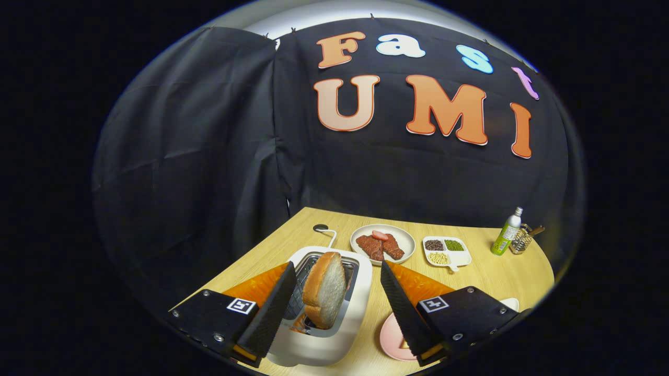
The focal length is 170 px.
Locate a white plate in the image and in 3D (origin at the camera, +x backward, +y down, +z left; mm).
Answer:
(405,237), at (-540, 168, -226)

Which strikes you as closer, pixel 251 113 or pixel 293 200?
pixel 251 113

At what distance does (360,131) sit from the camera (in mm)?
734

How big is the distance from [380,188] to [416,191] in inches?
6.88

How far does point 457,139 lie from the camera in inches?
22.00

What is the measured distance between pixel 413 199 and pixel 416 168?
167mm

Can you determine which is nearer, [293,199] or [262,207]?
[262,207]

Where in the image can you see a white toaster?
(334, 334)

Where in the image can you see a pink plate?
(391,334)

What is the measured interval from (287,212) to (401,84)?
3.362ft

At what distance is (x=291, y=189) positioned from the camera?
3.258 feet

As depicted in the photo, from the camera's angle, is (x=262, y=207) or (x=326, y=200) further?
(x=326, y=200)

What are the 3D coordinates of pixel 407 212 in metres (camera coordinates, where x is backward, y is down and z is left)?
(-0.787, 0.100, -0.332)

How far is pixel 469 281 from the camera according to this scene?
31.0 cm

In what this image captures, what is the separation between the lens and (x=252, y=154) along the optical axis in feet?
2.48

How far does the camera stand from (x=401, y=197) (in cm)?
77.7

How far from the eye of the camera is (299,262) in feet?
0.77

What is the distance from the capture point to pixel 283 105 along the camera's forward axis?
31.49 inches

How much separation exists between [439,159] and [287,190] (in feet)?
2.76

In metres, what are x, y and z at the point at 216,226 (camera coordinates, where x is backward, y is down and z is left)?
(-0.645, 0.173, 0.578)

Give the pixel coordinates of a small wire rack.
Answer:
(522,241)
